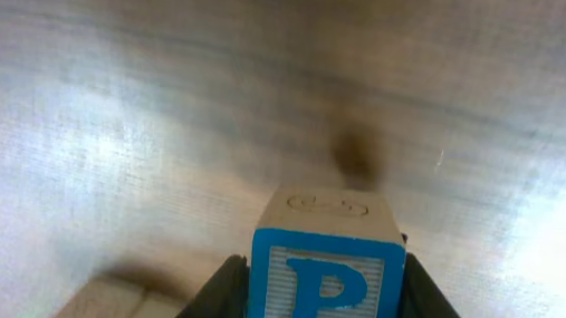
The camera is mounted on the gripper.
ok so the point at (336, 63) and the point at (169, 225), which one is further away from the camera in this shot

The point at (169, 225).

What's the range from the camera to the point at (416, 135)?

About 9.4 cm.

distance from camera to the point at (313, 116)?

About 10.0 cm.

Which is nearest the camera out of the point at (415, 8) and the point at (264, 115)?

The point at (415, 8).

